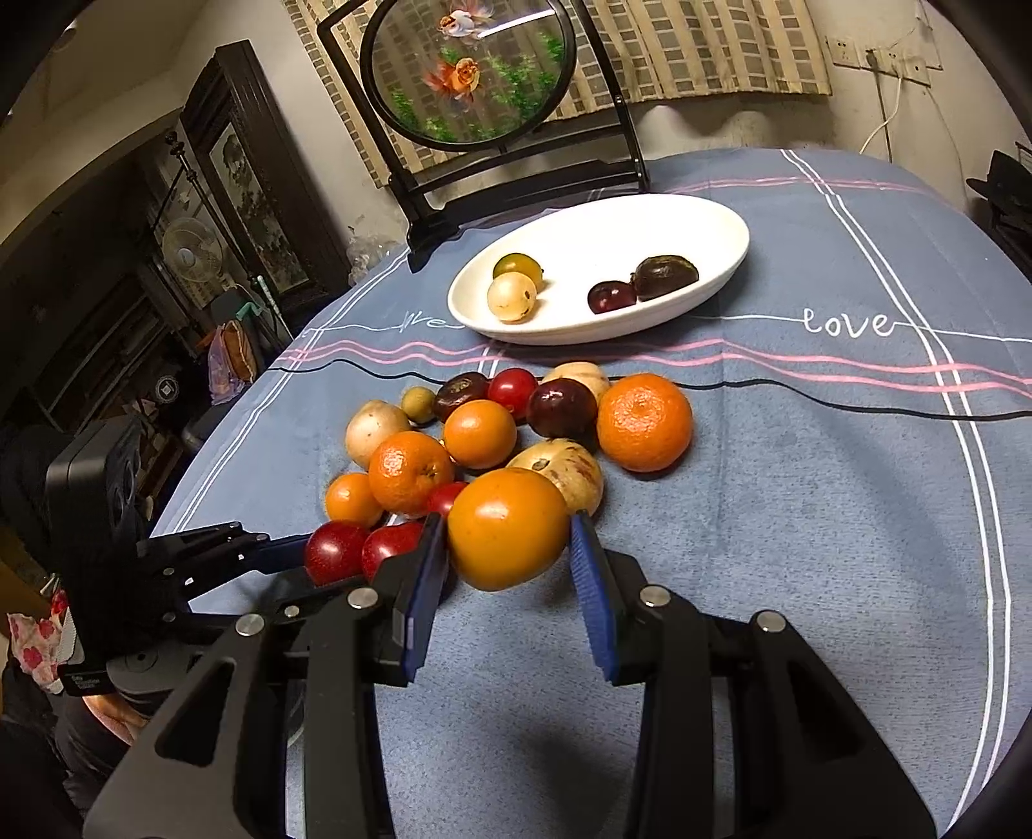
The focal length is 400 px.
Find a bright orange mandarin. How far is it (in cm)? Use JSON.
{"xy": [646, 423], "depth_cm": 16.0}
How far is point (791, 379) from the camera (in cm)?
16.8
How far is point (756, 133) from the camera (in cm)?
68.0
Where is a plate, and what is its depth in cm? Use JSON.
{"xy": [582, 246], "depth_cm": 36.4}
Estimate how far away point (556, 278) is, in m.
0.332
